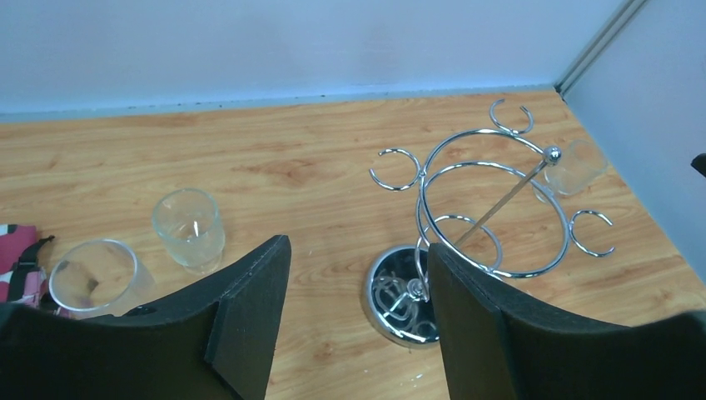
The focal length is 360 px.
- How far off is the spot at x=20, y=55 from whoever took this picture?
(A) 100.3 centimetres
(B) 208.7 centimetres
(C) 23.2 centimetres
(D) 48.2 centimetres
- (D) 48.2 centimetres
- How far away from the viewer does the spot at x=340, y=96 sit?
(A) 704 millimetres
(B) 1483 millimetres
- (A) 704 millimetres
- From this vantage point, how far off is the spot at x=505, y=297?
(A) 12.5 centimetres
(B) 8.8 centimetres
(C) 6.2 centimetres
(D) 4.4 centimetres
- (B) 8.8 centimetres
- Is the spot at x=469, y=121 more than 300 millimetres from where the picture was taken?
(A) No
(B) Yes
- (B) Yes
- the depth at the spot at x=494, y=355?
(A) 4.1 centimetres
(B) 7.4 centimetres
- (B) 7.4 centimetres
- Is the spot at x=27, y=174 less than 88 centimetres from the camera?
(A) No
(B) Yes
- (B) Yes
